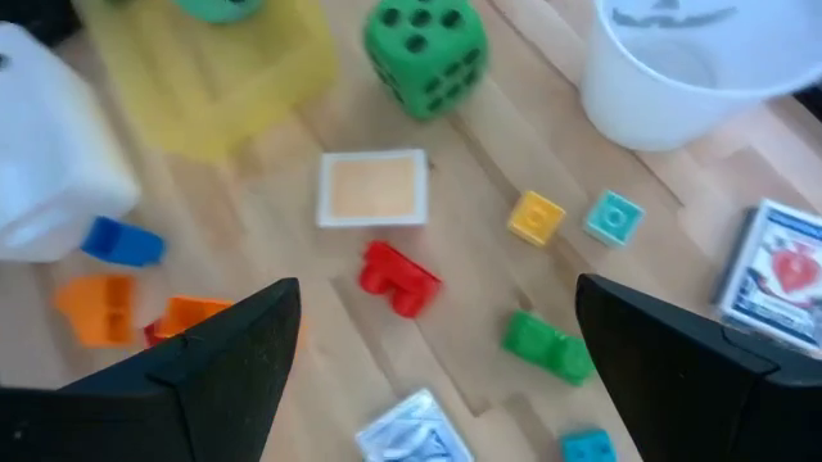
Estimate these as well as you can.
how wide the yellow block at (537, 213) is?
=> 3.3 cm.
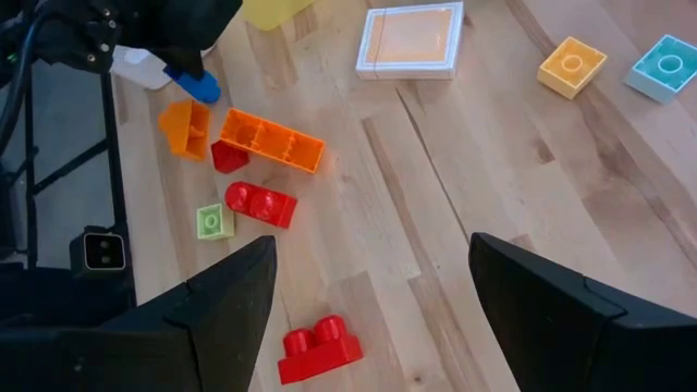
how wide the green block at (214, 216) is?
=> 3.9 cm.
